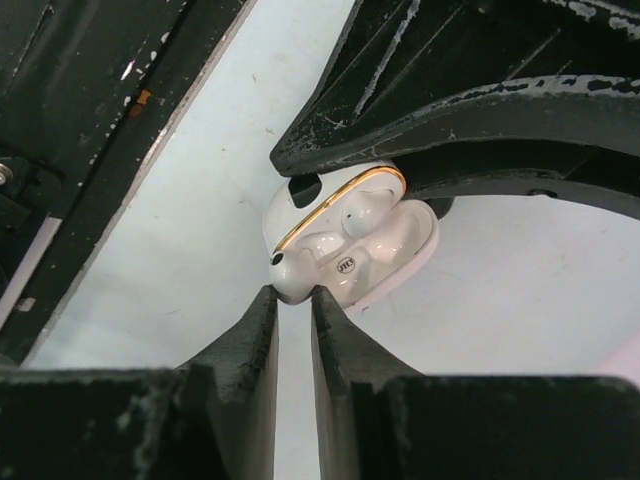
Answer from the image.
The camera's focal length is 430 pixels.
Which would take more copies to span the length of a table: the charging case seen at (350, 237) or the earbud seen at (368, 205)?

the earbud

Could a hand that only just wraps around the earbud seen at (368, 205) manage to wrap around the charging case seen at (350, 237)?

no

